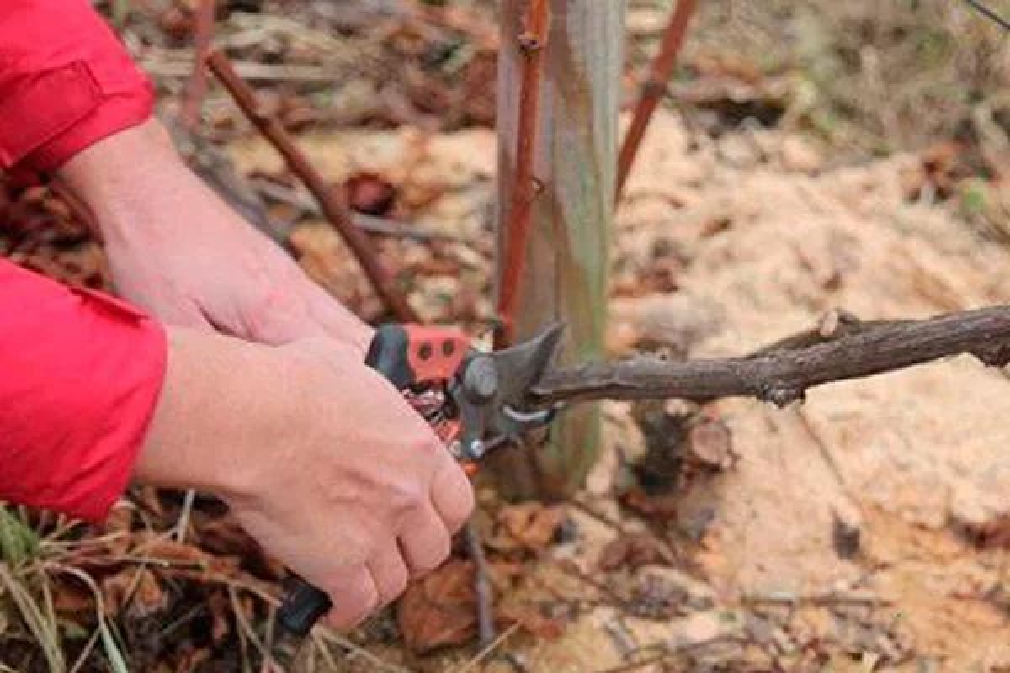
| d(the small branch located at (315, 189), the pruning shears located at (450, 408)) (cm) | 23.8 |
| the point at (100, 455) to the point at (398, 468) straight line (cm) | 13.0 |
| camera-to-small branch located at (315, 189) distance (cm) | 138.2 |
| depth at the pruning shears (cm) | 118.8 |
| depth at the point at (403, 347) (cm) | 115.8 |
